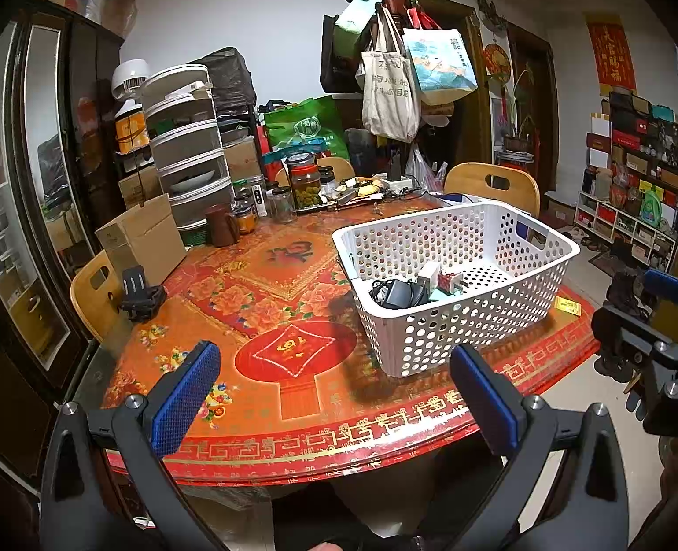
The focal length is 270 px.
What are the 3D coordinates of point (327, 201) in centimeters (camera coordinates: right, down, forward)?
(-3.8, -24.7, 88.6)

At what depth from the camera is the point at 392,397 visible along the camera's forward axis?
29.5 cm

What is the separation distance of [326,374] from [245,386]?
0.113 meters

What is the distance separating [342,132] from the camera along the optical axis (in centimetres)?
133.1

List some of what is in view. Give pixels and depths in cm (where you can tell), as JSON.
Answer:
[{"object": "white plug", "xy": [429, 273], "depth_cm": 39.1}, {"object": "small yellow packet", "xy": [567, 305]}, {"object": "cardboard box", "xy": [142, 240], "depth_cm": 54.0}, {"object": "red-and-white plug", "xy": [451, 280], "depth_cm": 35.7}, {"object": "black clip-like holder", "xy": [140, 295], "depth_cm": 47.5}, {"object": "red patterned table", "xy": [255, 322], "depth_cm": 44.8}]

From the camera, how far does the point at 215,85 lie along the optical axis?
960 mm

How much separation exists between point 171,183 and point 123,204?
26.29 inches

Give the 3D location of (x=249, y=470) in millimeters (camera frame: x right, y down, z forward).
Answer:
(-97, 216, 229)

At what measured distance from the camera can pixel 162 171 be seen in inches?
26.57

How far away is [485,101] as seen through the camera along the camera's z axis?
173.1cm

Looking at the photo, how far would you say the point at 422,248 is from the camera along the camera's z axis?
1.454ft

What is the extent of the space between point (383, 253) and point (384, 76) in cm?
89.2

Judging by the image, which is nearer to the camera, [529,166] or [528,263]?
[528,263]

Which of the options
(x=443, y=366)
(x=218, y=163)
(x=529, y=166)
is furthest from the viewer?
(x=529, y=166)

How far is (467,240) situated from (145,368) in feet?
2.035

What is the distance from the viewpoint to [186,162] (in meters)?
0.674

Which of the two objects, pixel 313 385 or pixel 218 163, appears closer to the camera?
pixel 313 385

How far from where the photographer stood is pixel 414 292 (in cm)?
36.5
